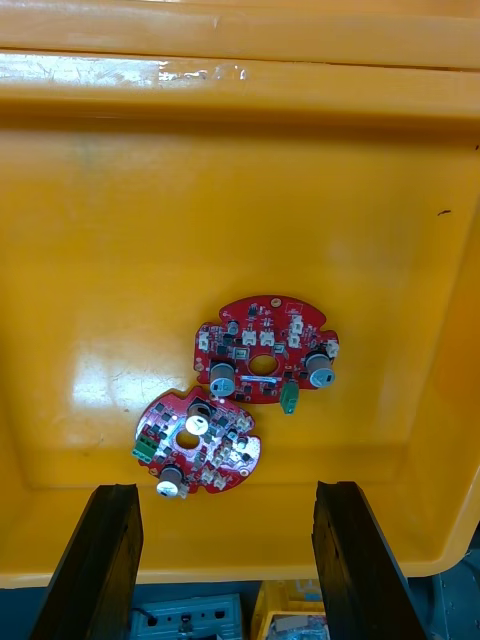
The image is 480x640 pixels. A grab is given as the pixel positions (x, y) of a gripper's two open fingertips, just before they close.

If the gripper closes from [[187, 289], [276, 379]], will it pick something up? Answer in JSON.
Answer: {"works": false, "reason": "slips"}

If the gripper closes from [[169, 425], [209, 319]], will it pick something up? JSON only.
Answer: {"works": false, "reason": "slips"}

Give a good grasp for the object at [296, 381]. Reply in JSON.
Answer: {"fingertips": [[211, 301], [346, 333]]}

